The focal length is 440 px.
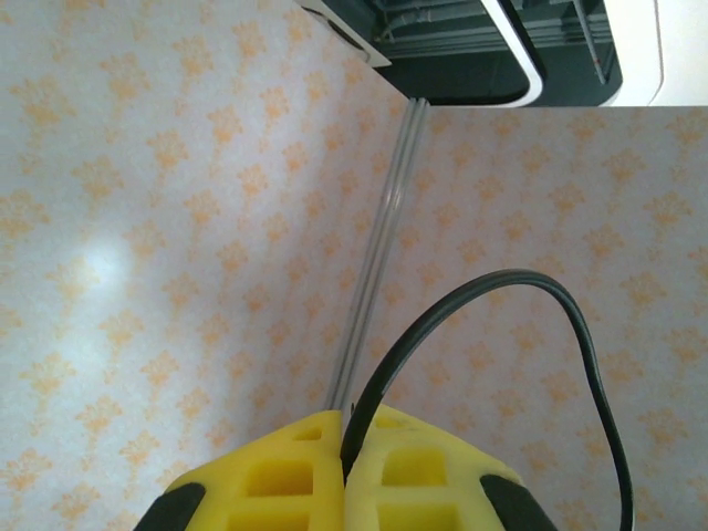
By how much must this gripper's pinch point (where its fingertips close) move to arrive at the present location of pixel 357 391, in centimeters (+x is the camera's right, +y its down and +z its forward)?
(1.9, 23.3, 84.2)

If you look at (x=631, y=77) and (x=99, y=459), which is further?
(x=631, y=77)

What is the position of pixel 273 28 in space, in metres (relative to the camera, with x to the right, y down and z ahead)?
(-0.111, -0.354, 0.641)

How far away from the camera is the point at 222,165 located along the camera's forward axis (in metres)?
0.634

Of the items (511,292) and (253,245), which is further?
(511,292)

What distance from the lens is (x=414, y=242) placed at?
0.908 metres

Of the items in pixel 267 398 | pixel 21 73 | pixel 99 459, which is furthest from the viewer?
pixel 267 398

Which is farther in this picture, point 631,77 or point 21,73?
point 631,77

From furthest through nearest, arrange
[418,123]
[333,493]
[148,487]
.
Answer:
1. [418,123]
2. [148,487]
3. [333,493]

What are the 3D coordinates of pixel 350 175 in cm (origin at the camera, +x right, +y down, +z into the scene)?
(0.3, -17.7, 84.4)

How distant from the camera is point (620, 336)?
66.7cm

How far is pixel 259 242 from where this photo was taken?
2.357ft

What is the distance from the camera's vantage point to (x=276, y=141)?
0.693 m

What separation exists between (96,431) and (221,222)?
0.334 meters

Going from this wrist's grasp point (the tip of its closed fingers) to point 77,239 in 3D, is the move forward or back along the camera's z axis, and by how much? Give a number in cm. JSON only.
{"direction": "forward", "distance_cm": 41.9}

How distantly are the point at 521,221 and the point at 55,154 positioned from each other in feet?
2.306

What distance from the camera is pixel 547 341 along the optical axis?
0.729m

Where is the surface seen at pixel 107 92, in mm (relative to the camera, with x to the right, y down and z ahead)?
(-279, -202, 500)

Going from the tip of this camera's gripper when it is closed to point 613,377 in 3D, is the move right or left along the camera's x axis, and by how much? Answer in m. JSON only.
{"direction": "right", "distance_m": 0.407}

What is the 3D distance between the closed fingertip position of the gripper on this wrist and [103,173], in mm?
536

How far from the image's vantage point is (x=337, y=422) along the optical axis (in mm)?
83

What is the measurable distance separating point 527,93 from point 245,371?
300.3 centimetres

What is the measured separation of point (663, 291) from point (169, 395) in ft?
2.479

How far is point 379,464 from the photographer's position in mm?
69

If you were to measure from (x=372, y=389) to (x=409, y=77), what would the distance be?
152.54 inches

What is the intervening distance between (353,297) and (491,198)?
0.345 m

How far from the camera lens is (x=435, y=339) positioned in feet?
2.793
